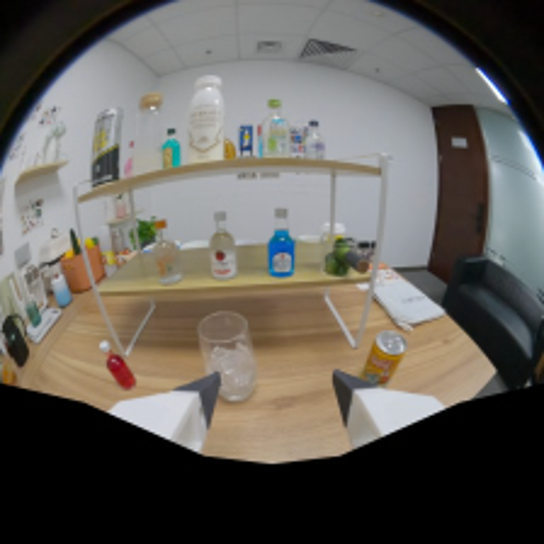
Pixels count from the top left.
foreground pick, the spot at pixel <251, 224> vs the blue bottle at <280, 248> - The blue bottle at <280, 248>
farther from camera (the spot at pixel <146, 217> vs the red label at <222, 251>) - The spot at pixel <146, 217>
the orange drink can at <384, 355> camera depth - 24.9 cm
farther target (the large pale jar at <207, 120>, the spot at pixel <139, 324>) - The spot at pixel <139, 324>
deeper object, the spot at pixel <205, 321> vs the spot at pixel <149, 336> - The spot at pixel <149, 336>
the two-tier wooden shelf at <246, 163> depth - 23.0 cm
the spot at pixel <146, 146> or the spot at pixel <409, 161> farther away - The spot at pixel <409, 161>
